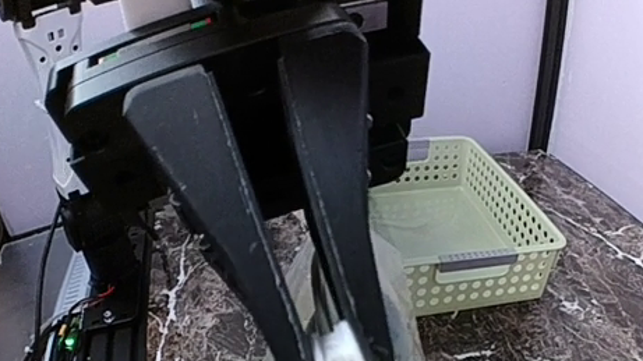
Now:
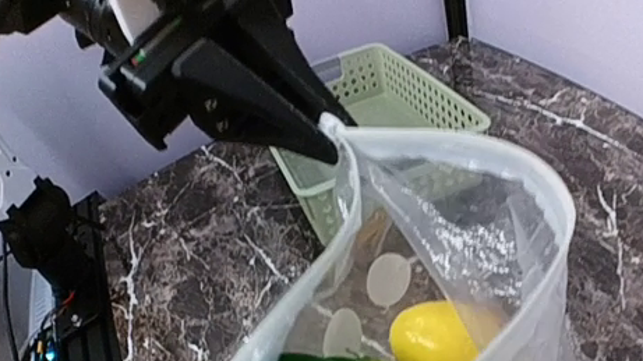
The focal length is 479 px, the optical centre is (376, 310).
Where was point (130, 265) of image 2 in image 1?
[176, 280]
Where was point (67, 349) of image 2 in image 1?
[90, 341]
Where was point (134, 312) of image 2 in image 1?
[170, 328]
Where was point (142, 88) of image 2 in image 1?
moved
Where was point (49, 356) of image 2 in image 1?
[69, 341]
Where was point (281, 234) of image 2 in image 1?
hidden
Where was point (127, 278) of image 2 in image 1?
[170, 292]
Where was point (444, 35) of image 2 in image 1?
[525, 144]
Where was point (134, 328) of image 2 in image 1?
[166, 343]
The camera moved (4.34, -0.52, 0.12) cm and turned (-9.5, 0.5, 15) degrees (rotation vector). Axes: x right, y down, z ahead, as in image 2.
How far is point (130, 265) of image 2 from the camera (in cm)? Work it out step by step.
Same point in image 1: (176, 280)
Lens distortion: too large to triangulate
Depth by eye ≈ 54.1 cm
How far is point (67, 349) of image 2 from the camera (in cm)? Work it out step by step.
Same point in image 1: (90, 341)
Lens distortion: too large to triangulate
Depth by eye ≈ 47.8 cm
